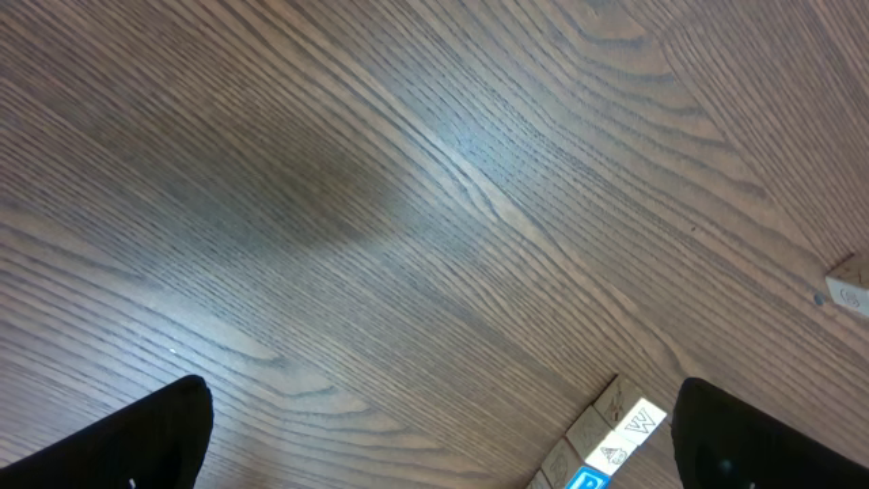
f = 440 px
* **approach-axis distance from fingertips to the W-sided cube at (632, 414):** 5.9 inches
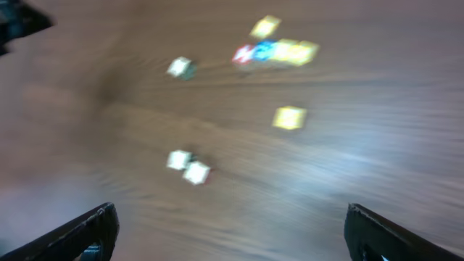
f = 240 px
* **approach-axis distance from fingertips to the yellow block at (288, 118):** 9.9 inches
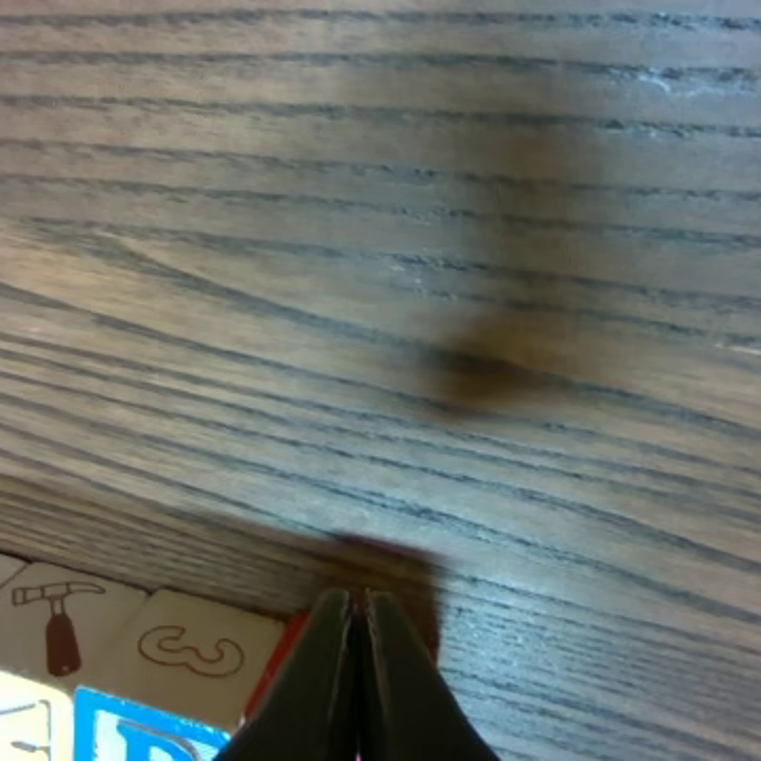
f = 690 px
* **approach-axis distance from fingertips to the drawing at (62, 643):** 0.9 inches
